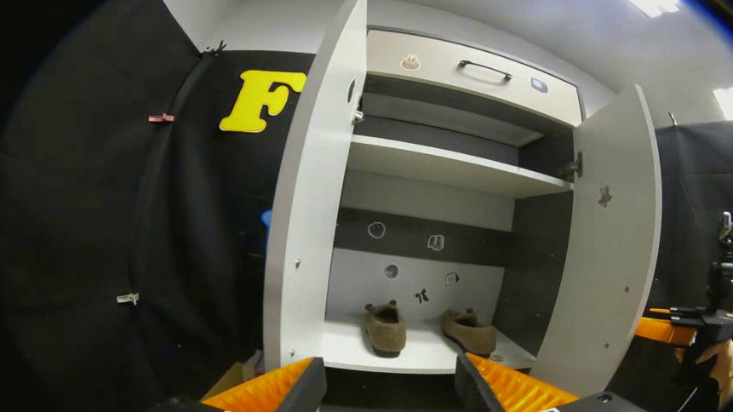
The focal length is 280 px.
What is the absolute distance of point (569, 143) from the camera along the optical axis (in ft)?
1.566

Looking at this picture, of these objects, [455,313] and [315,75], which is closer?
[315,75]

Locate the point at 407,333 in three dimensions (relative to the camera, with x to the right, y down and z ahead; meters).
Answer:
(0.096, 0.352, 0.592)

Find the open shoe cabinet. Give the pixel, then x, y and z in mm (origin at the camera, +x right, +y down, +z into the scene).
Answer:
(471,79), at (206, -303, 477)

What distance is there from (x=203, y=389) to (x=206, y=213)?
0.815 meters

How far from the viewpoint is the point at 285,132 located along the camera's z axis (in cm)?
88.6

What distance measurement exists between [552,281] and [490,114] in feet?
1.477

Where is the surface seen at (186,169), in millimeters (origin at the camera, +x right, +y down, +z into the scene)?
(-625, -160, 793)

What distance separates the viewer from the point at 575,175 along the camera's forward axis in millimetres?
445

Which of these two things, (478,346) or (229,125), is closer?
(478,346)

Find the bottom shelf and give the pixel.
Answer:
[356,351]

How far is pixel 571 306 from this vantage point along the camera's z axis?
369 mm

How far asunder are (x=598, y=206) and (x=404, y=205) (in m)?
0.479

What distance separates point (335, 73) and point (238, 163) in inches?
28.81

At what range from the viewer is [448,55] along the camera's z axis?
0.483m

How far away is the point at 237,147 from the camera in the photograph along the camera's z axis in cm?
84.5

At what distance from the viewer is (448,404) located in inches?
18.83

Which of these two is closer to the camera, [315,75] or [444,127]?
[315,75]

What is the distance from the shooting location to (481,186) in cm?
66.4
